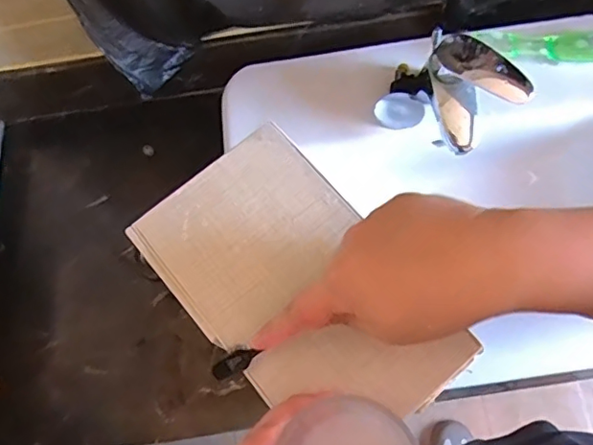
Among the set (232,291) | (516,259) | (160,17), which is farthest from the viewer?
(160,17)

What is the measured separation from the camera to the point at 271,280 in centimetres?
38.4

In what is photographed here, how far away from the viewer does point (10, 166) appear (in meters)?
0.811

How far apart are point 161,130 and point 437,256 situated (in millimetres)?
614

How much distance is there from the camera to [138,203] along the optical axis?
795 millimetres

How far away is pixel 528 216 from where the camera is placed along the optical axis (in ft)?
0.954

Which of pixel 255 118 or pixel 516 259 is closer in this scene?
pixel 516 259

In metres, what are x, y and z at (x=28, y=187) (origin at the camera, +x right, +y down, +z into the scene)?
(-0.382, -0.050, 0.793)

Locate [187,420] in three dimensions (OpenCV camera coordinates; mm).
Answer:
(-139, 252, 711)

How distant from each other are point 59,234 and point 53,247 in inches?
0.81

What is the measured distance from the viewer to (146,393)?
2.341 feet

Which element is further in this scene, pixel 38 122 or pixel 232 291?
pixel 38 122

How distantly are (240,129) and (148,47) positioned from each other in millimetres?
157

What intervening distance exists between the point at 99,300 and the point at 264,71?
1.236ft

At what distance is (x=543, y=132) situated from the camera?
0.716 meters

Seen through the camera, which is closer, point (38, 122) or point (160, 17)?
point (160, 17)

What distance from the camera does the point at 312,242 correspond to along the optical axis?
392 mm

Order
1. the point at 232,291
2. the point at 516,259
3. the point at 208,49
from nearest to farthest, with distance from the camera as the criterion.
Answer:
the point at 516,259 < the point at 232,291 < the point at 208,49

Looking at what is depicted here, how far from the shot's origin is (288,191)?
15.99 inches

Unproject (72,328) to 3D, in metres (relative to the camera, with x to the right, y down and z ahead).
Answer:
(-0.292, 0.138, 0.725)

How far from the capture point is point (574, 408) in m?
1.284

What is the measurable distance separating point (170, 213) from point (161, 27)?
1.217 ft

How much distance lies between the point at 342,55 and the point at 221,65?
17.2cm
